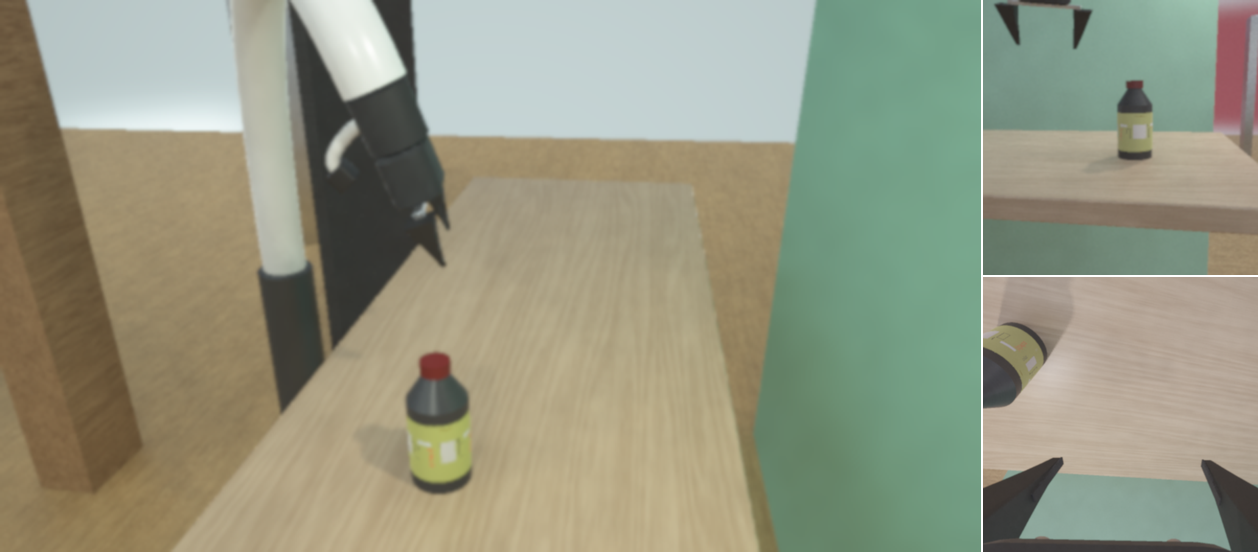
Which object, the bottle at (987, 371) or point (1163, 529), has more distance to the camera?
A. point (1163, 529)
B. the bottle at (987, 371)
A
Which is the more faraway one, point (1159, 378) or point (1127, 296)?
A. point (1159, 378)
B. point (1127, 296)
A
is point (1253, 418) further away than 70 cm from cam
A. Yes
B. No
B
